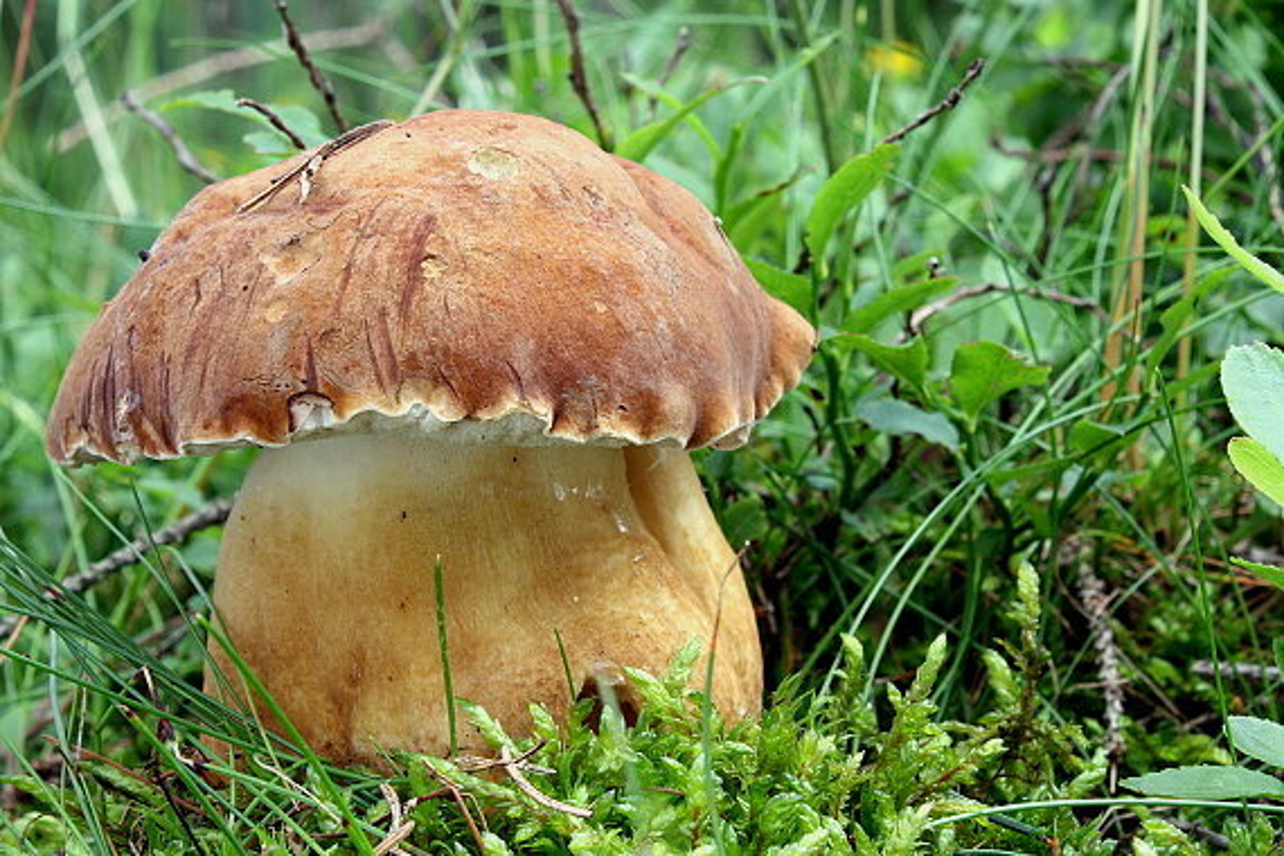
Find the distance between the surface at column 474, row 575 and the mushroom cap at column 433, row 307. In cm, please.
That's roughly 6.1 centimeters.

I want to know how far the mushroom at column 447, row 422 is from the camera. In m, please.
I'd estimate 0.298 meters.

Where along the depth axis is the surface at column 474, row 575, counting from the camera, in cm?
33.1 centimeters.

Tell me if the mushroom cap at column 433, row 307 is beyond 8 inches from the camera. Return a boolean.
True

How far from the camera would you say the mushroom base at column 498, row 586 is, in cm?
The depth is 33.1 centimeters.

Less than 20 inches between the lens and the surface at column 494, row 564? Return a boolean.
True

